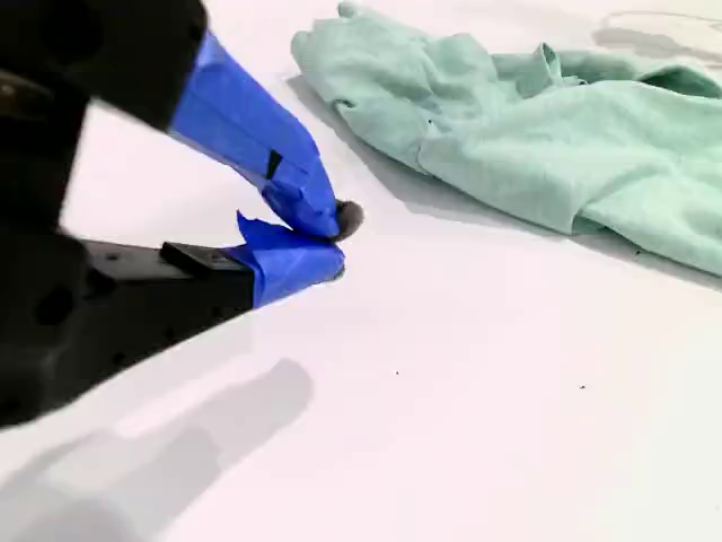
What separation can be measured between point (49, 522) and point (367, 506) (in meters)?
0.075

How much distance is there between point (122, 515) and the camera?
0.396ft

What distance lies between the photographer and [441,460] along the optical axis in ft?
0.438

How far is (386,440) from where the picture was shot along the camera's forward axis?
13.7cm

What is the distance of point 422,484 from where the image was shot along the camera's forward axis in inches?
5.05

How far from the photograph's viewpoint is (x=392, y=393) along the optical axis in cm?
14.9

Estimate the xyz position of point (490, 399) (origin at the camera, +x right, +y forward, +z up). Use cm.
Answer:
(3.2, 14.8, -4.6)

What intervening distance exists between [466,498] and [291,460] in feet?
0.154

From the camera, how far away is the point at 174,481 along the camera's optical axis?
127mm

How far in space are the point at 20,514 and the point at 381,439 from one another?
0.089 metres

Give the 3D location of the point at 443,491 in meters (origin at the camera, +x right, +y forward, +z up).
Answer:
(0.015, 0.127, -0.065)

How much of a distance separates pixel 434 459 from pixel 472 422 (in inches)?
0.64

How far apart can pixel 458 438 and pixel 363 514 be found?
1.32 inches

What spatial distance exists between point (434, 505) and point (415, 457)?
0.044 ft

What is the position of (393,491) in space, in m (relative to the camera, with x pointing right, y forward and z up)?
(0.002, 0.127, -0.065)

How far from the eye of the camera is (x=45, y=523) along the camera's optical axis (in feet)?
0.388

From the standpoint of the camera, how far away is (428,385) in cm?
15.1

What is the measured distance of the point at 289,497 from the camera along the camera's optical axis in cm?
12.5
